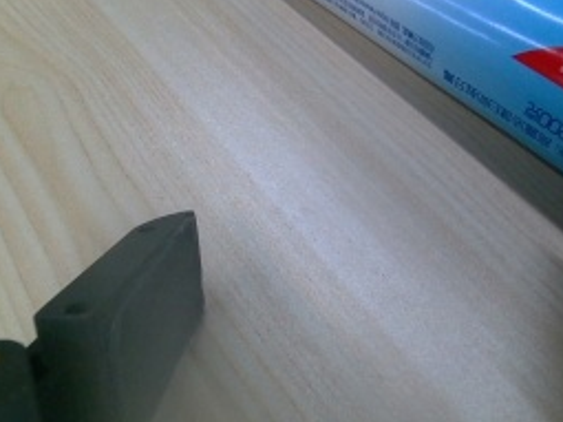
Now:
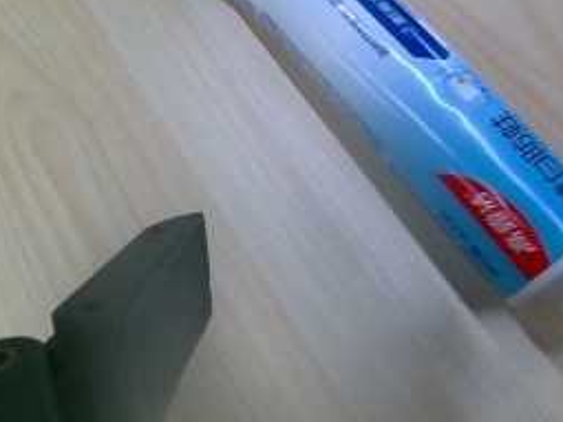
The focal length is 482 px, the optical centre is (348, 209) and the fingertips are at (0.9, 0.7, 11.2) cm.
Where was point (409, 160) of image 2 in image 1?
[473, 49]
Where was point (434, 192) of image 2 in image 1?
[514, 81]
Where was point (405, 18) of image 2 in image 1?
out of view
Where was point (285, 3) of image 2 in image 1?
out of view
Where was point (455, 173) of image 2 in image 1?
[542, 46]
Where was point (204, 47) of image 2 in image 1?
out of view
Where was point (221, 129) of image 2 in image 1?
[231, 74]
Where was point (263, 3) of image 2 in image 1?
out of view
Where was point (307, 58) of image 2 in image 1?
out of view
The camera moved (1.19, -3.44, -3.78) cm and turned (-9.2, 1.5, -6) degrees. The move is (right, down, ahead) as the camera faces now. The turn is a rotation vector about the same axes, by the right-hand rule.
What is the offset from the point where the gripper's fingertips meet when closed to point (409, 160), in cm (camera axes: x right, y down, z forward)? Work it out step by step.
In image 1: (473, 49)
Lens distortion: small
Corrected for the turn = (473, 49) rotated by (9.2, -1.5, 6) degrees = (489, -26)
Shift in y = -26 − 160 = -186 px
Pixels from centre = -26 − 209 = -235 px
Depth = (focal length × move down − pixels from centre × move ahead) ÷ shift = (482 × (-3.44) − (-235) × (-3.78)) ÷ (-186) = (-1658.08 − 888.3) ÷ (-186) = -2546.38 ÷ (-186) = 13.7 cm
Right of the camera = (x − centre x) × depth ÷ focal length = (409 − 348) × 13.7 ÷ 482 = 1.7 cm
Down from the camera = (y − centre y) × depth ÷ focal length = (160 − 209) × 13.7 ÷ 482 = -1.4 cm
From the fingertips = (right, down, depth) − fingertips = (1.7, -1.4, 13.7) − (0.9, 0.7, 11.2) = (0.8, -2.1, 2.5) cm
Is that point where the fingertips would close? no
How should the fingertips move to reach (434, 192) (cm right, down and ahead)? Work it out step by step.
In image 1: (514, 81)
Lens distortion: small
Corrected for the turn = (514, 81) rotated by (9.2, -1.5, 6) degrees = (526, 14)
Shift in y = 14 − 192 = -178 px
Pixels from centre = 14 − 209 = -195 px
Depth = (focal length × move down − pixels from centre × move ahead) ÷ shift = (482 × (-3.44) − (-195) × (-3.78)) ÷ (-178) = (-1658.08 − 737.1) ÷ (-178) = -2395.18 ÷ (-178) = 13.5 cm
Right of the camera = (x − centre x) × depth ÷ focal length = (434 − 348) × 13.5 ÷ 482 = 2.4 cm
Down from the camera = (y − centre y) × depth ÷ focal length = (192 − 209) × 13.5 ÷ 482 = -0.5 cm
From the fingertips = (right, down, depth) − fingertips = (2.4, -0.5, 13.5) − (0.9, 0.7, 11.2) = (1.5, -1.2, 2.3) cm
Is that point where the fingertips would close? no
